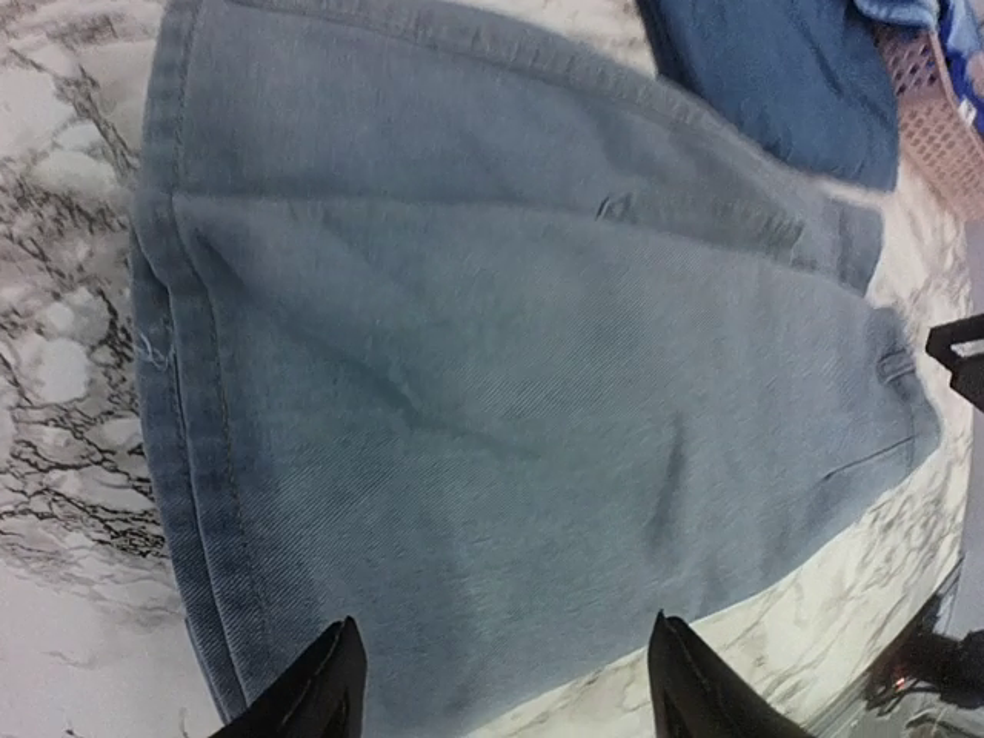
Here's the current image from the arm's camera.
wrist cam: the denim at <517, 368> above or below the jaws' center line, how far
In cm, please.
1.4 cm up.
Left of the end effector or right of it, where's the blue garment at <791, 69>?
Right.
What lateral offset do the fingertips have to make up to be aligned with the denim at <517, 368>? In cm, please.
0.4 cm right.
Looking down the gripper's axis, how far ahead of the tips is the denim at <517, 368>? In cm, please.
10.7 cm.
